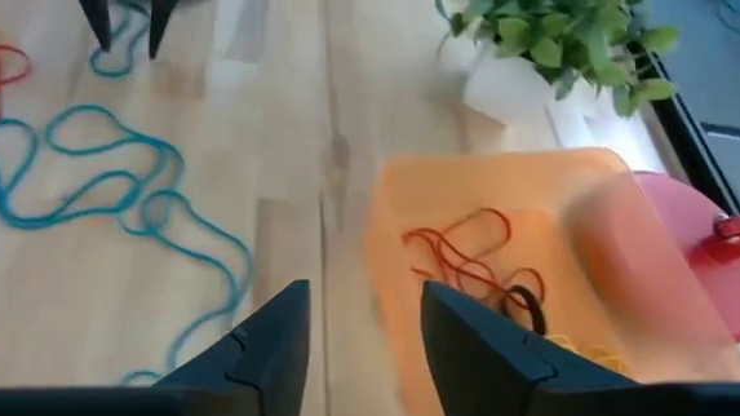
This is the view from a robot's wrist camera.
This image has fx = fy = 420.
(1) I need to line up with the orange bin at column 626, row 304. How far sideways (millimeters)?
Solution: Right: 198 mm.
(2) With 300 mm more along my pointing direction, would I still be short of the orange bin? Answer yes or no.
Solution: No.
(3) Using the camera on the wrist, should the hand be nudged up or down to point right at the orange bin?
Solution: Down.
